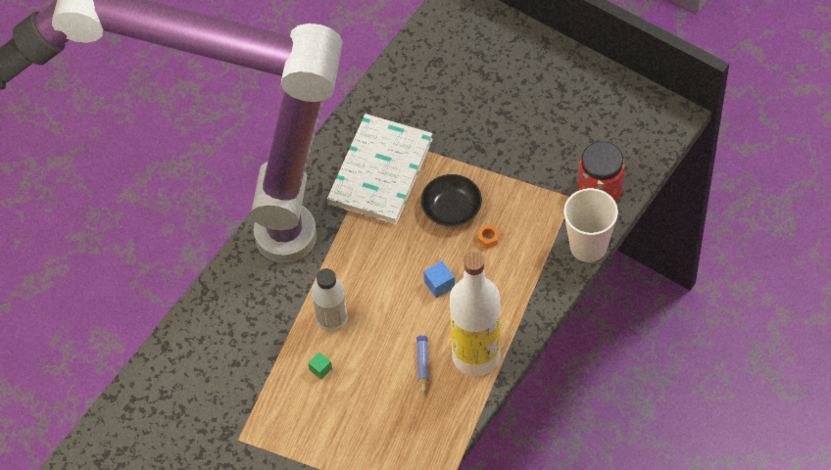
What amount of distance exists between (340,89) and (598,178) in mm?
1065

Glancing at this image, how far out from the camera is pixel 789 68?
14.788ft

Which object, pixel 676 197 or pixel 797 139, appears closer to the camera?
pixel 676 197

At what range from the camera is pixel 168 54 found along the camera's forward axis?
457.7 centimetres

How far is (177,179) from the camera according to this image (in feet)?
14.513

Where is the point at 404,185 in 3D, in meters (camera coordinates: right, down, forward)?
(-0.018, -0.081, 3.657)

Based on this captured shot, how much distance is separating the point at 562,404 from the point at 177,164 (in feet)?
3.025

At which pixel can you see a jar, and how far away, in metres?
[602, 168], 3.570 metres

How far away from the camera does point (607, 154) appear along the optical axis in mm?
3583

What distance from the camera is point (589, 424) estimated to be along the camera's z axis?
13.531 ft

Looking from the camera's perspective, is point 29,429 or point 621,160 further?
point 29,429

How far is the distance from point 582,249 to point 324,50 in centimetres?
62.5

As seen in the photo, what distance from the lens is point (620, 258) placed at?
4298mm

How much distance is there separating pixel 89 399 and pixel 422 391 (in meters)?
0.946

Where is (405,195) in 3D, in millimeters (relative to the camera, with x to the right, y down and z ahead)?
(-17, -65, 3648)

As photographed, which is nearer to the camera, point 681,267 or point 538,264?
point 538,264

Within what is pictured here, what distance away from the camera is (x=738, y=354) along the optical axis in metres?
4.186

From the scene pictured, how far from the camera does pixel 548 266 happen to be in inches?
141.47
